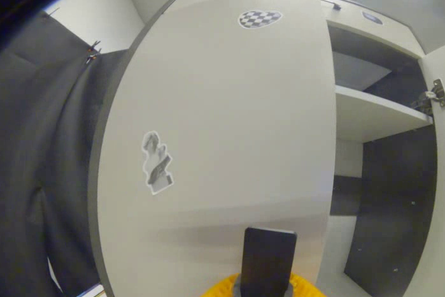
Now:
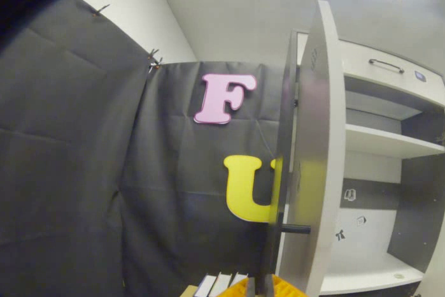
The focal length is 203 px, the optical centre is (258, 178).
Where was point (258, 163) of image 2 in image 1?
hidden
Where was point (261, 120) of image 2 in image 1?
hidden
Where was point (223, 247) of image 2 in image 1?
hidden
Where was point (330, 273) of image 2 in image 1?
hidden
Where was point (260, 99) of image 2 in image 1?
hidden
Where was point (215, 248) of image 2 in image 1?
hidden
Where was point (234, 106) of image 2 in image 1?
hidden
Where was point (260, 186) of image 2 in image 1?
hidden
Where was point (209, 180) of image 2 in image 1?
hidden
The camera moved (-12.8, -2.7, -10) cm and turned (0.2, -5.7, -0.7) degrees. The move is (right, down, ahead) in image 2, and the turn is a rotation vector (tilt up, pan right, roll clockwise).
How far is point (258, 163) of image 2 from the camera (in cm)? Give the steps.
Same point in image 1: hidden, so can't triangulate
Depth: about 100.6 cm
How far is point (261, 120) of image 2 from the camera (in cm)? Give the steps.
Same point in image 1: hidden, so can't triangulate
Depth: about 102.9 cm
